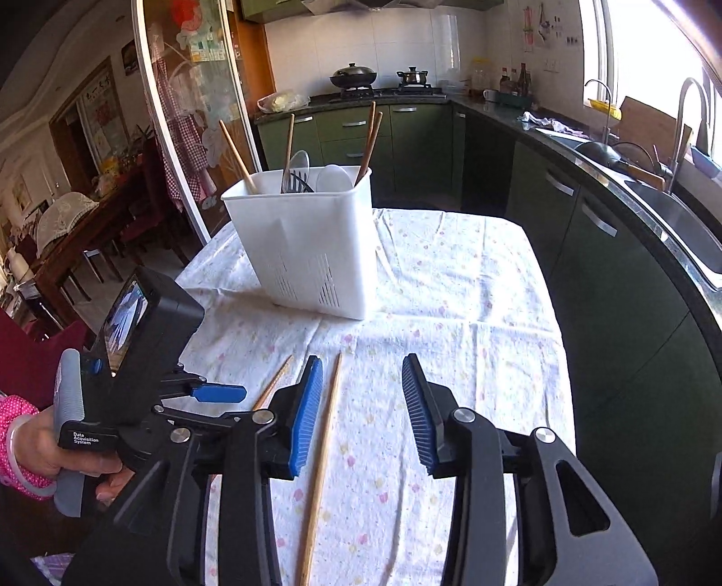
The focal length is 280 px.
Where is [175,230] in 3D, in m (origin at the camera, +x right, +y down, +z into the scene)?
(-1.358, -0.503, 1.703)

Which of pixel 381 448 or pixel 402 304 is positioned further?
pixel 402 304

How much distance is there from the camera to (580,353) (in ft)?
1.689

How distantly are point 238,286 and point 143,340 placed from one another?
291 mm

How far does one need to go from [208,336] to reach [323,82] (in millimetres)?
2205

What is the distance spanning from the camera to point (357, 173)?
241 mm

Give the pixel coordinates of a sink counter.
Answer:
(668, 198)

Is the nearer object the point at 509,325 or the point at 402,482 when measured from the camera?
the point at 402,482

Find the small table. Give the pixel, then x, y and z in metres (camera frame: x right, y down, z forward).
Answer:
(497, 315), at (0.160, 0.021, 0.293)

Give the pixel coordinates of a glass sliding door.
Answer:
(181, 112)

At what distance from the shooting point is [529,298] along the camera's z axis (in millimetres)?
304

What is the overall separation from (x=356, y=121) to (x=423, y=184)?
0.645m

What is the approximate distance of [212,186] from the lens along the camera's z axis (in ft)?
3.808

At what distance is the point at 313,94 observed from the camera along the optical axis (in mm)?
1759

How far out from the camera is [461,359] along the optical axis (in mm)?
264

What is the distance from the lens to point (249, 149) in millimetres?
1498

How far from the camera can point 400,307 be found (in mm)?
319

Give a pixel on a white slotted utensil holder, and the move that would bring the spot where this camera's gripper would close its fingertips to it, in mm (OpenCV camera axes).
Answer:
(312, 243), offset (-43, -85, 116)

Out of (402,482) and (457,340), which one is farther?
(457,340)

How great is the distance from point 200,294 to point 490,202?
3.925 ft

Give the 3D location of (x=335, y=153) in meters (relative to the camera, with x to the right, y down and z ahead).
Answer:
(-0.154, -0.949, 1.660)

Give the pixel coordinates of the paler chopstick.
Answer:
[323, 455]
